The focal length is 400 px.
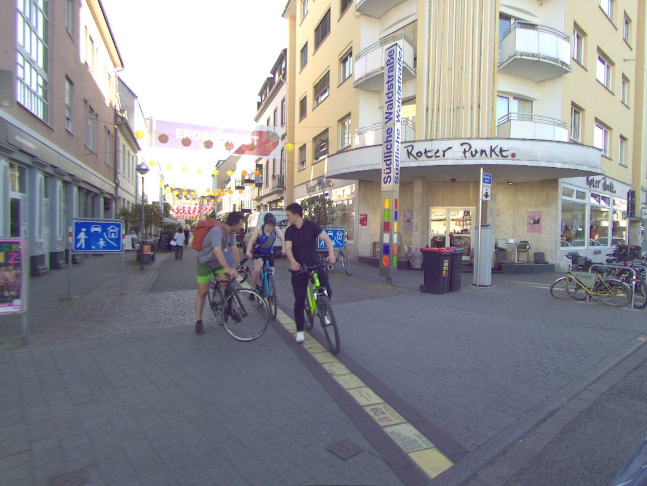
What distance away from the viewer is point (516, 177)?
16.8 m

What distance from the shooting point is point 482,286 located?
10380 millimetres

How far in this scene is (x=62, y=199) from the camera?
1528 centimetres

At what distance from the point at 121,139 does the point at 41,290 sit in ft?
73.3

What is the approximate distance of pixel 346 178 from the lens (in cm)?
1875

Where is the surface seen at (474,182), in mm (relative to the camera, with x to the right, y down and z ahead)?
(6254, -2419, 16373)

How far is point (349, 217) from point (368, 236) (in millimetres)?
5481

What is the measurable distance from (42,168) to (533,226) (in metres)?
17.6

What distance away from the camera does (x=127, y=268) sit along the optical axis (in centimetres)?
1391

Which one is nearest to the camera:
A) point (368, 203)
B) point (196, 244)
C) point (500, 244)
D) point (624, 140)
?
point (196, 244)

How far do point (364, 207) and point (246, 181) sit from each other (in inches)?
1137

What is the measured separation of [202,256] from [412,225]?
13.1 metres

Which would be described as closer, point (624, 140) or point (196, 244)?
point (196, 244)

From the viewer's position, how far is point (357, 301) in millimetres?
8101

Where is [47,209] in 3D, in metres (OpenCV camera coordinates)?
(-8.95, -1.06, 13.39)

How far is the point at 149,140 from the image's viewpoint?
58.9ft

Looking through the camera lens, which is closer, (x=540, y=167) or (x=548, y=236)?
(x=540, y=167)

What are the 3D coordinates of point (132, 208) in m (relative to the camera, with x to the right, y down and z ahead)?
(-8.79, -1.51, 18.80)

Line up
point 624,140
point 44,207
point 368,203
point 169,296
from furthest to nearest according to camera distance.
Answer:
point 624,140
point 368,203
point 44,207
point 169,296

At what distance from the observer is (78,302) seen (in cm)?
755

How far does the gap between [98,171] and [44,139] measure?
8.20m

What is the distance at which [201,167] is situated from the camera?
2761 cm

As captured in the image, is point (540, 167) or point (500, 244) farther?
point (500, 244)
